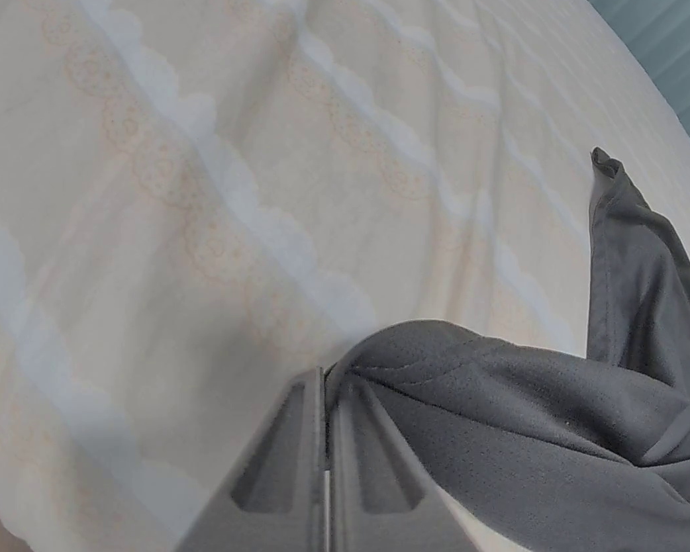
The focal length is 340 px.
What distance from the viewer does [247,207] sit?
0.104 m

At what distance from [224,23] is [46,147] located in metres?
0.087

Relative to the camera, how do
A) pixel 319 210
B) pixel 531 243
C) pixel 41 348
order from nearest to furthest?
pixel 41 348, pixel 319 210, pixel 531 243

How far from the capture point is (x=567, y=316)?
16.5 cm

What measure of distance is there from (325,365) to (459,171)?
0.106 meters

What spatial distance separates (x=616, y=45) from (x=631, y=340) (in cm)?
93.6

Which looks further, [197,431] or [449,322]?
[449,322]

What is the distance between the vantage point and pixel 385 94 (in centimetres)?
14.3

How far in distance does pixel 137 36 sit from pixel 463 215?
0.153m

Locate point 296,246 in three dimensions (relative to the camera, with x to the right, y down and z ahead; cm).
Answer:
(-1.5, -0.9, 10.9)

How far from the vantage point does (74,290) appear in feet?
0.256

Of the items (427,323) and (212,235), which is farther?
(427,323)

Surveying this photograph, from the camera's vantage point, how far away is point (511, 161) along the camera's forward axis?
0.176m

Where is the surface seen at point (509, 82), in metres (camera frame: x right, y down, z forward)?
(0.121, -0.133, 0.207)

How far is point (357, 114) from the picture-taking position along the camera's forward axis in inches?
5.22

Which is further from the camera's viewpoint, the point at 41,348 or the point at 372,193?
the point at 372,193

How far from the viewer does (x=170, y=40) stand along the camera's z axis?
0.101m

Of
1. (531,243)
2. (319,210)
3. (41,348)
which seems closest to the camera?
(41,348)

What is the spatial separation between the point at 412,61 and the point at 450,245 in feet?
0.343

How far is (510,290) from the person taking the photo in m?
0.148

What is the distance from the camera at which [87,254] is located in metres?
0.081

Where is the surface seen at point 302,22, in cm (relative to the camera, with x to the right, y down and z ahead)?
(-1.9, -11.7, 13.1)

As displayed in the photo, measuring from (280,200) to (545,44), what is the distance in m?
0.372
